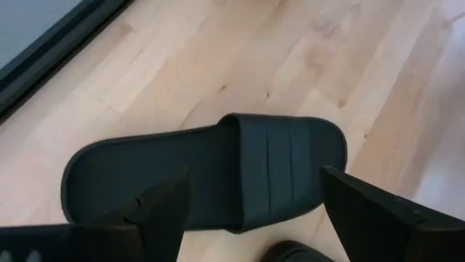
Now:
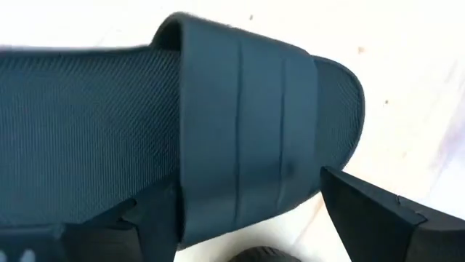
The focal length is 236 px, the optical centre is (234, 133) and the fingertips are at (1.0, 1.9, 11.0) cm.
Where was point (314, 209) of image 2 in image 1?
[322, 214]
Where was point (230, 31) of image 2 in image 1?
[262, 119]
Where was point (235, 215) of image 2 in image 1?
[269, 211]
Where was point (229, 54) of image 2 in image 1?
[263, 131]
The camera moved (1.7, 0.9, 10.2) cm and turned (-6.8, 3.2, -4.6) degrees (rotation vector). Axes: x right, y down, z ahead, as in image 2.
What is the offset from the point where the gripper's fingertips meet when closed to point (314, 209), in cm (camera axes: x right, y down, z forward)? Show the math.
In image 1: (322, 214)
Lens distortion: small
Corrected for the turn = (322, 214) rotated by (6.8, -3.2, 4.6) degrees = (299, 189)
Shift in y = 189 - 209 = -20 px
Pixels from centre = 189 - 133 = 56 px
Depth = (focal length * move down - pixels from centre * move ahead) / shift = (236 * 0.9 - 56 * 10.2) / (-20) = (212.4 - 571.2) / (-20) = -358.8 / (-20) = 17.9 cm
Right of the camera = (x - centre x) * depth / focal length = (314 - 234) * 17.9 / 236 = 6.1 cm
Down from the camera = (y - centre y) * depth / focal length = (209 - 133) * 17.9 / 236 = 5.8 cm
From the fingertips = (right, down, depth) - fingertips = (6.1, 5.8, 17.9) - (1.0, 1.9, 11.0) = (5.1, 3.9, 6.9) cm
Between the fingers? no
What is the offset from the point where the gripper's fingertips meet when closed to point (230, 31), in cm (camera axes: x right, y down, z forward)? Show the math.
In image 1: (262, 119)
Lens distortion: small
Corrected for the turn = (262, 119) rotated by (6.8, -3.2, 4.6) degrees = (251, 93)
Shift in y = 93 - 31 = 62 px
Pixels from centre = 93 - 133 = -40 px
Depth = (focal length * move down - pixels from centre * move ahead) / shift = (236 * 0.9 - (-40) * 10.2) / 62 = (212.4 - (-408)) / 62 = 620.4 / 62 = 10.0 cm
Right of the camera = (x - centre x) * depth / focal length = (230 - 234) * 10.0 / 236 = -0.2 cm
Down from the camera = (y - centre y) * depth / focal length = (31 - 133) * 10.0 / 236 = -4.3 cm
From the fingertips = (right, down, depth) - fingertips = (-0.2, -4.3, 10.0) - (1.0, 1.9, 11.0) = (-1.2, -6.2, -1.0) cm
Between the fingers? no
